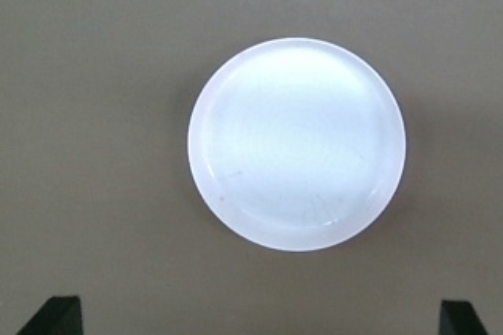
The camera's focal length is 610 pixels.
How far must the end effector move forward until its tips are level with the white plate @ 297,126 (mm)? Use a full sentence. In the pointing direction, the distance still to close between the jaws and the white plate @ 297,126 is 369 mm.
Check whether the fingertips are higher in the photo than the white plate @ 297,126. No.
